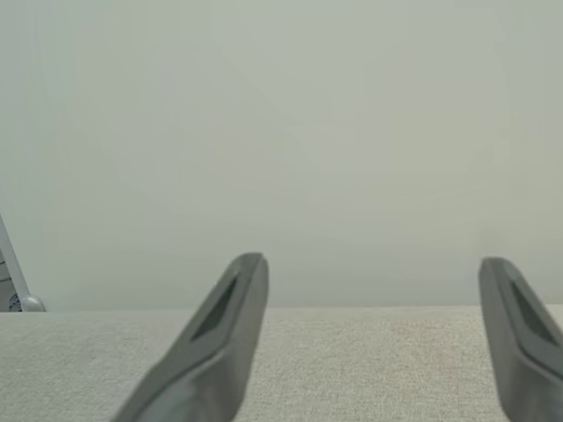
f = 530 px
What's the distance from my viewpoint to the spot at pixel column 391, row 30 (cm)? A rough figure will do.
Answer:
58
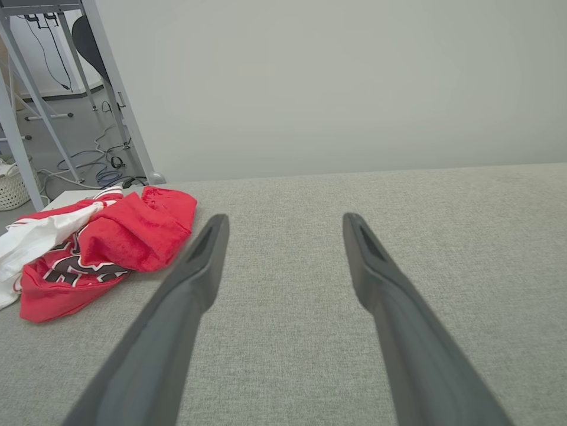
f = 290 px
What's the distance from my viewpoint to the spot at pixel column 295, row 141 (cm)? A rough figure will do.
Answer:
65
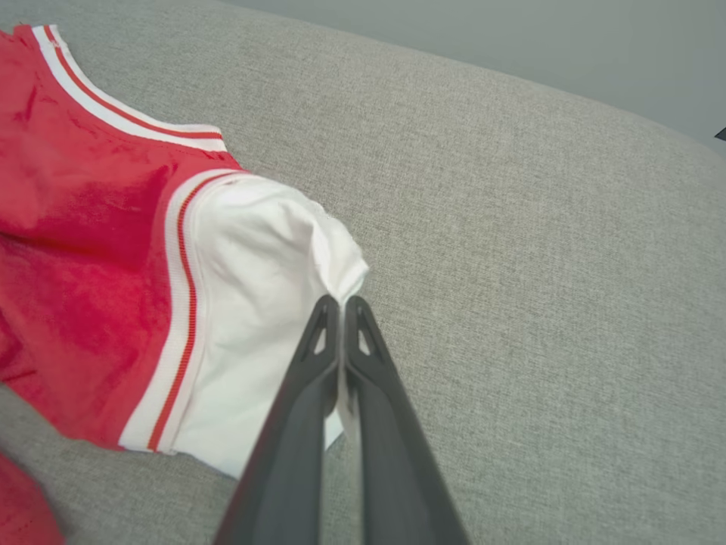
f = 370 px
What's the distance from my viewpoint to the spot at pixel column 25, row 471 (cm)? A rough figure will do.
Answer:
13
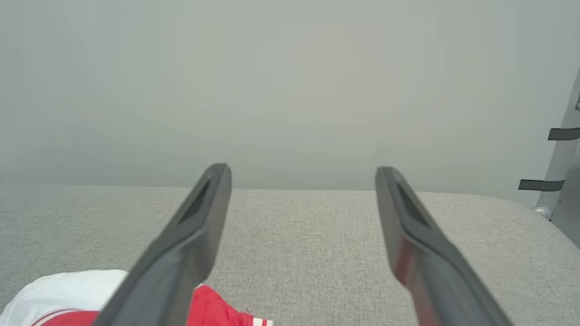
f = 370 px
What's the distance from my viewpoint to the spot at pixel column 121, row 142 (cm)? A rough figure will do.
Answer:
71
